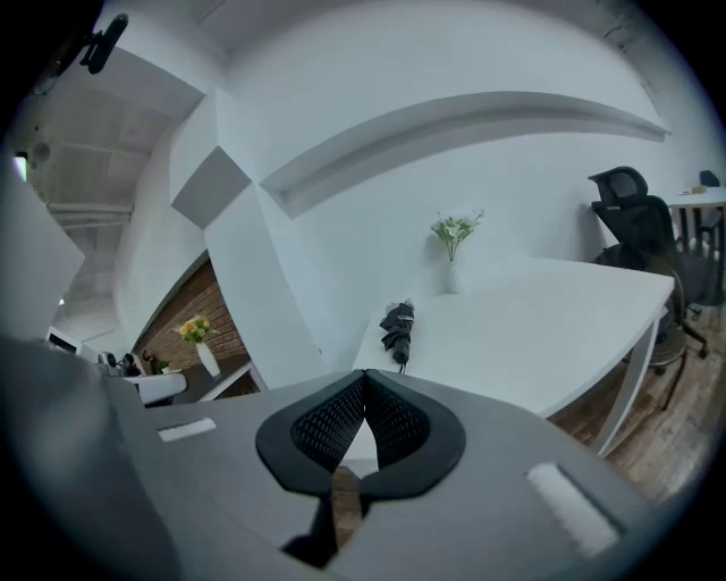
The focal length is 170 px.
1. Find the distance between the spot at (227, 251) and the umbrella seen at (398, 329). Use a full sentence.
In the real scene, the spot at (227, 251) and the umbrella seen at (398, 329) are separated by 766 millimetres, point to point.
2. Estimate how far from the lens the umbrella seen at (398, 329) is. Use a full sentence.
From the lens, the umbrella seen at (398, 329) is about 417 millimetres away.
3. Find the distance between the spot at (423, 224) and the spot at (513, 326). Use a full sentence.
In the real scene, the spot at (423, 224) and the spot at (513, 326) are separated by 493 millimetres, point to point.
